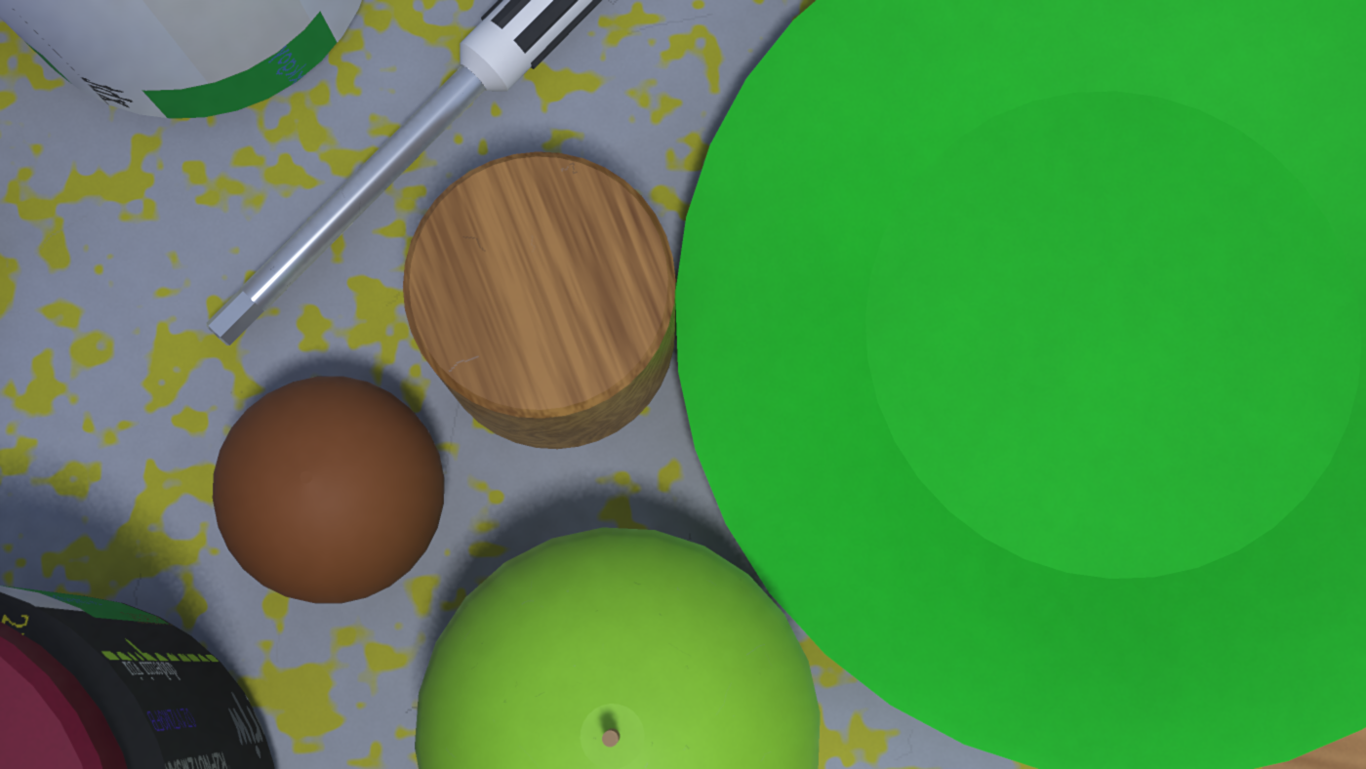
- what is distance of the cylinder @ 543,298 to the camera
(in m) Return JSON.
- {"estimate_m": 0.311}
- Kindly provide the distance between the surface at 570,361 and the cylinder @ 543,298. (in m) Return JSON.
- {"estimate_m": 0.012}
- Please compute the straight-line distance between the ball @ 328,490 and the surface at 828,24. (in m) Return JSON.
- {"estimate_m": 0.135}
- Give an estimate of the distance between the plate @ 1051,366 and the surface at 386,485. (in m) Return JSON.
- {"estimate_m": 0.135}
